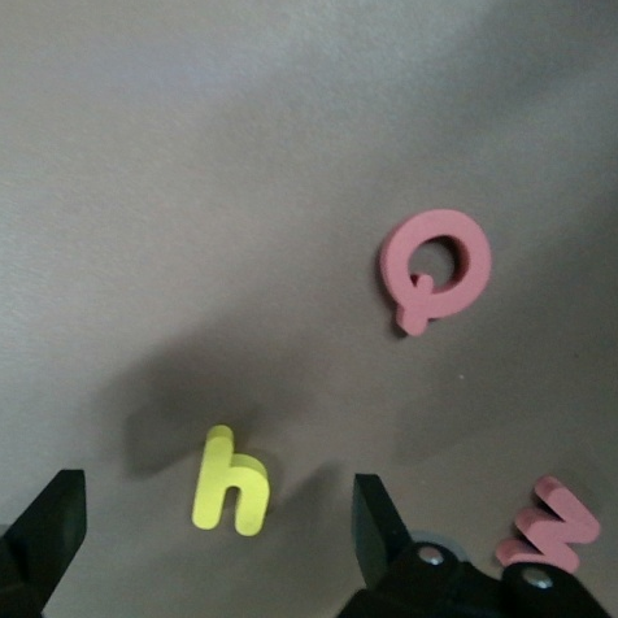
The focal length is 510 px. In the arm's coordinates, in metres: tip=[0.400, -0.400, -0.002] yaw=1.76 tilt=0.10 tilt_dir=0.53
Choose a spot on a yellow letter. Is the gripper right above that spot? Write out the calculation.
Yellow letter: pixel (225, 469)
Spot straight below the gripper: (219, 502)
Gap right in the picture: about 0.002 m
Gap up in the picture: about 0.012 m
Picture right, in the arm's axes = (cos(yaw), sin(yaw)) = (cos(1.76), sin(1.76)) = (-0.188, 0.982)
Picture up, in the arm's axes = (-sin(yaw), cos(yaw)) = (-0.982, -0.188)
Move = gap right * picture right + gap up * picture up = 0.002 * (-0.188, 0.982) + 0.012 * (-0.982, -0.188) = (-0.012, 0.000) m
Goal = tip + move = (0.400, -0.400) + (-0.012, 0.000) = (0.388, -0.400) m
Length of the move = sqrt((-0.012)^2 + 0.000^2) = 0.012 m
Lined up (within 0.02 m)? 0.012 < 0.02, so yes
